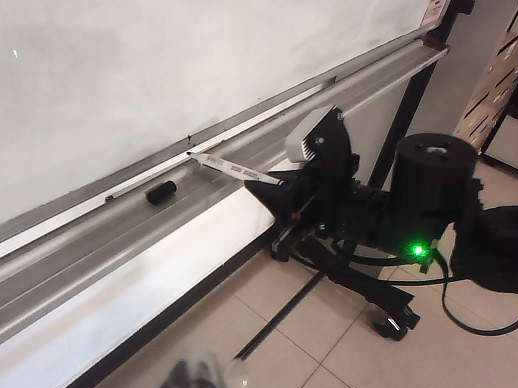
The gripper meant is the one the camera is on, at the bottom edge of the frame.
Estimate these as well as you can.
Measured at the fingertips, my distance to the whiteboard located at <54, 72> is 30.6 centimetres.
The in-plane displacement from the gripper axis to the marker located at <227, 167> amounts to 0.1 centimetres to the left and 14.7 centimetres down.
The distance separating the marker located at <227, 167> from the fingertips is 43.1 centimetres.
